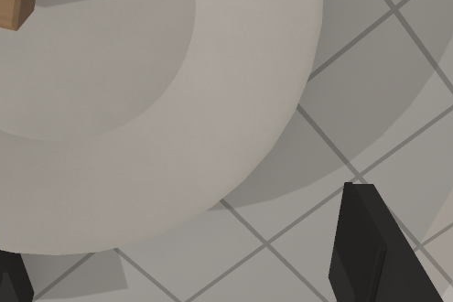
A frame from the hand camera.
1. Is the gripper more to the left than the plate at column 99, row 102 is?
No
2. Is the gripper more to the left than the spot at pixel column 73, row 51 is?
No
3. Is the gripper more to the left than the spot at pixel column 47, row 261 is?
No
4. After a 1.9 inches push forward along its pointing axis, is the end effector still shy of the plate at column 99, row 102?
Yes
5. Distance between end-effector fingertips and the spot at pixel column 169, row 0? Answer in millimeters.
~98 millimeters
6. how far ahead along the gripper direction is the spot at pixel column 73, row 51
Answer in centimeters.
~9.5 centimeters
